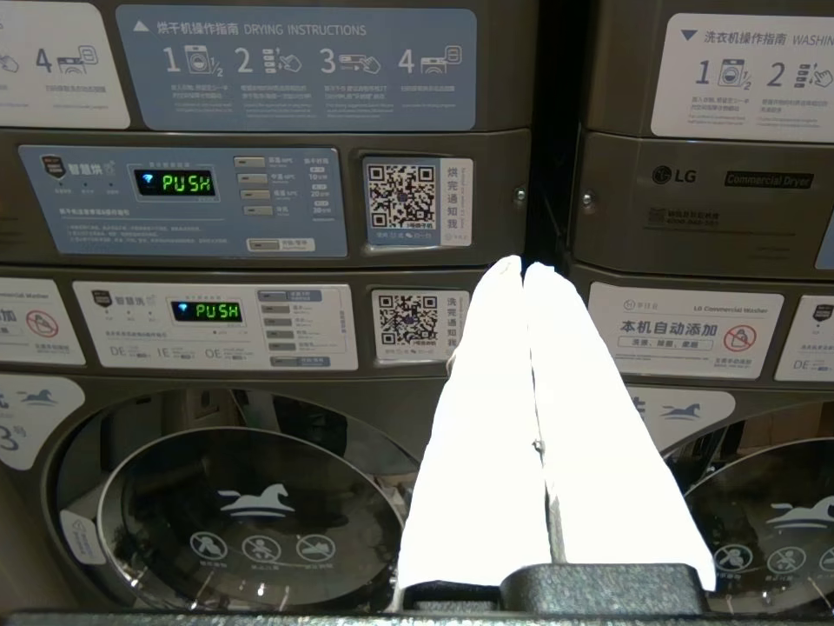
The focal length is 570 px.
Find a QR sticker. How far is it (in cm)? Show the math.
Location: (398, 183)
Endpoints: (368, 196), (436, 196)
Size in the image = 436 - 368 = 68 px
True size ~ 6.3 cm
Distance = focal length * true size / size in the image = 570 * 6.3 / 68 = 52.8 cm
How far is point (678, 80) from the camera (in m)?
0.474
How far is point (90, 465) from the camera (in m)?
0.745
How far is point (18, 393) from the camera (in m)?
0.673
